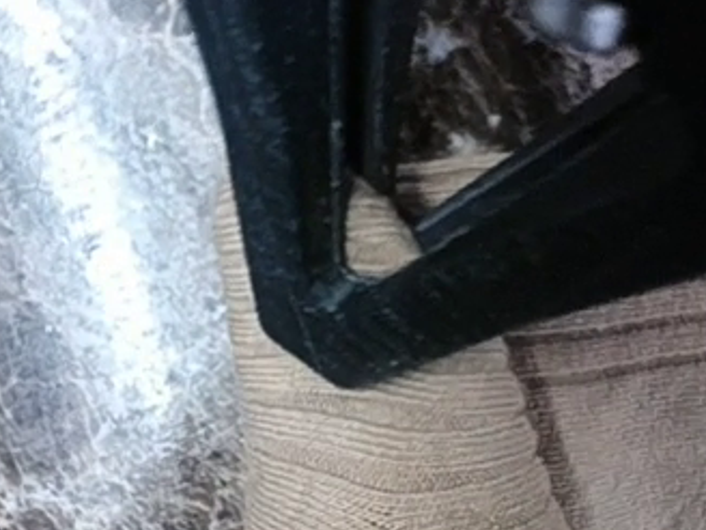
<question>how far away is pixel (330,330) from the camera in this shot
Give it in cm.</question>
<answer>7.8</answer>
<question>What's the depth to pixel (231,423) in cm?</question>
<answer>10.7</answer>
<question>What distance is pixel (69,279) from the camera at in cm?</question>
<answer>10.3</answer>
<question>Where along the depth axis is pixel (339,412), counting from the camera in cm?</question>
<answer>8.6</answer>
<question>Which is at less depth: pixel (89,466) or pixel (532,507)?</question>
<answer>pixel (532,507)</answer>
